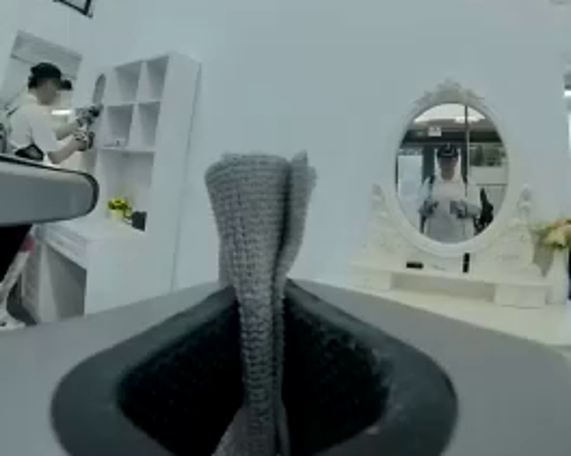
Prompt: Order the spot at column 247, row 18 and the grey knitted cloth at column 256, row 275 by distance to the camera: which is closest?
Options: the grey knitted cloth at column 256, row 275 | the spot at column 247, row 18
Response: the grey knitted cloth at column 256, row 275

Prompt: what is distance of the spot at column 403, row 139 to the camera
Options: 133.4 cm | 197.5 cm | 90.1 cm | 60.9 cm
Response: 133.4 cm

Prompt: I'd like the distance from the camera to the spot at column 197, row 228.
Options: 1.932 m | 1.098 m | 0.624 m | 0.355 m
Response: 1.932 m

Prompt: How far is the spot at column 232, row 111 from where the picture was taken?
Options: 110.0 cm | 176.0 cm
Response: 176.0 cm

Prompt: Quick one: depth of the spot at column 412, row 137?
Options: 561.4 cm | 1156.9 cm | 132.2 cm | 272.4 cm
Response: 132.2 cm

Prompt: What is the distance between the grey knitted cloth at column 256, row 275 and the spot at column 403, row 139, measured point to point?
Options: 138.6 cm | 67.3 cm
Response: 138.6 cm

